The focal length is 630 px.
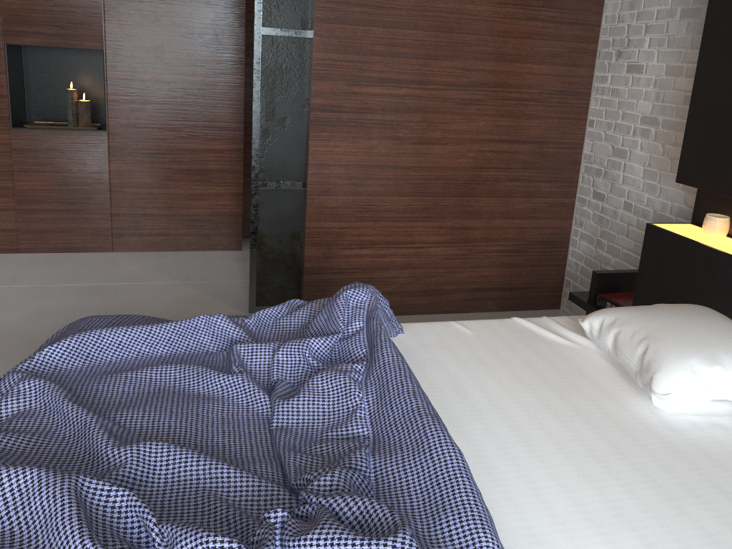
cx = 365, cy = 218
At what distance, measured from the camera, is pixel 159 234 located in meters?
4.23

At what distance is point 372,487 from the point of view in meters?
1.16

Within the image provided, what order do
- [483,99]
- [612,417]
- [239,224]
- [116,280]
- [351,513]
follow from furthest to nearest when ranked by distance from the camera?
[239,224] > [116,280] > [483,99] > [612,417] > [351,513]

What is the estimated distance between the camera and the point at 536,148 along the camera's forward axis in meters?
3.38

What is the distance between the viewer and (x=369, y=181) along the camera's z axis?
3.20m

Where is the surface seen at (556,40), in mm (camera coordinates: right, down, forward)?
(983, -917, 3257)

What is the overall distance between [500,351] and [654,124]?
1.51 meters

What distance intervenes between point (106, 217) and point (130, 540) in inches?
135

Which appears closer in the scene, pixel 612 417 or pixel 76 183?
pixel 612 417

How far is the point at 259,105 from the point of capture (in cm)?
307

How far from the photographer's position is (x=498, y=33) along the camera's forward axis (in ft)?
10.4

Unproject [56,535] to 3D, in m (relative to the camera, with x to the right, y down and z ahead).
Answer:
(-0.46, 0.47, 0.94)

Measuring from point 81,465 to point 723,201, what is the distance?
2345mm

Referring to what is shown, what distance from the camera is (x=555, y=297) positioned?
3.65 meters

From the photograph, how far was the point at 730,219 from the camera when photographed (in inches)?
94.6

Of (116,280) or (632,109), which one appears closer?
(632,109)

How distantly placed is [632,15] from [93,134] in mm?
3177

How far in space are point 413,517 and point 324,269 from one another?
217cm

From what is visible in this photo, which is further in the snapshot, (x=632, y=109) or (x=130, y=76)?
(x=130, y=76)

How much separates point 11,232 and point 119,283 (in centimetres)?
94

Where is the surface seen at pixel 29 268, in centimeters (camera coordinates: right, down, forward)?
(-202, 30, 379)

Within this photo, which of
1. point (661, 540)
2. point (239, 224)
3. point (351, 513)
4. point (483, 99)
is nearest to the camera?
point (351, 513)

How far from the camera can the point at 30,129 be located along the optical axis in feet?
12.8
